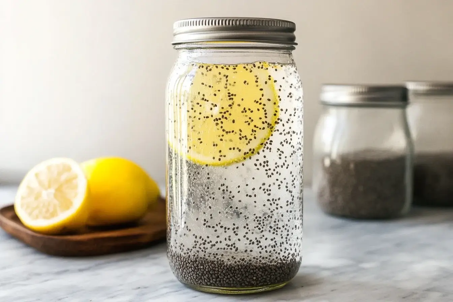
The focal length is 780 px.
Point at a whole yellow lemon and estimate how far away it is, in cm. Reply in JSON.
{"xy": [118, 190], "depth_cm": 59.7}
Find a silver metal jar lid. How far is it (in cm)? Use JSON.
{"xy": [234, 31], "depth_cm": 44.6}
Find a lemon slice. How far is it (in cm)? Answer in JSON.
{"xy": [222, 112], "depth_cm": 45.7}
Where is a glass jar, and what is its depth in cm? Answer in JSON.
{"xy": [234, 156], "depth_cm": 46.0}
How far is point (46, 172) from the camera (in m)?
0.587
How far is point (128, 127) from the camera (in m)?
0.804
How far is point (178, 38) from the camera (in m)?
0.465
